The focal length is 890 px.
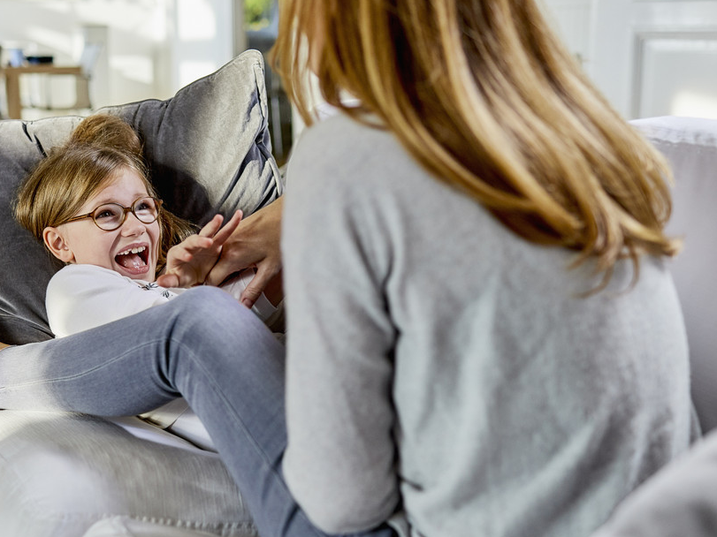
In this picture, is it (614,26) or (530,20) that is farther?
(614,26)

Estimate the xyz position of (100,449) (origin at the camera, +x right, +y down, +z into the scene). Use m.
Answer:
(-0.32, 0.23, 1.10)

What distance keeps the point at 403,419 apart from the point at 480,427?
7 centimetres

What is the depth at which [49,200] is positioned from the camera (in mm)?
1428

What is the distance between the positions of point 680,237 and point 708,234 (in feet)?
0.68

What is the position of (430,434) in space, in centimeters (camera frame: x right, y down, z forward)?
(6, 14, 76)

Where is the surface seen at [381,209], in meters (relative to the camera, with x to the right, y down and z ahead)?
(0.02, -0.05, 0.70)

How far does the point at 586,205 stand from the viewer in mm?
720

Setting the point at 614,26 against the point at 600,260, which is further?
the point at 614,26

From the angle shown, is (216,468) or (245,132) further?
(245,132)

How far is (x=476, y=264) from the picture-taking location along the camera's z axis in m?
0.70

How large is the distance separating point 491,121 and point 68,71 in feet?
14.3

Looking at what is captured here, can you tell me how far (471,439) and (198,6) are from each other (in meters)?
6.05

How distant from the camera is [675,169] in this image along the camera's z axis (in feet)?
3.53

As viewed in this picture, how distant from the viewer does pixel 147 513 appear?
1.03m

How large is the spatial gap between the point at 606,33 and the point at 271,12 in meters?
3.33

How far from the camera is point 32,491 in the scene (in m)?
1.04

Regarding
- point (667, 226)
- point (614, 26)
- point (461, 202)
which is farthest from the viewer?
point (614, 26)

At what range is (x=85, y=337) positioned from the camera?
1103mm

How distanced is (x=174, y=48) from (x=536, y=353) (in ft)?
21.5

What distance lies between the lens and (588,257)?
28.7 inches

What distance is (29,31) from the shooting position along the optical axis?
261 inches

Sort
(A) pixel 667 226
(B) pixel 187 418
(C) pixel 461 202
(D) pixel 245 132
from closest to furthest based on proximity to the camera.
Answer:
(C) pixel 461 202 < (A) pixel 667 226 < (B) pixel 187 418 < (D) pixel 245 132
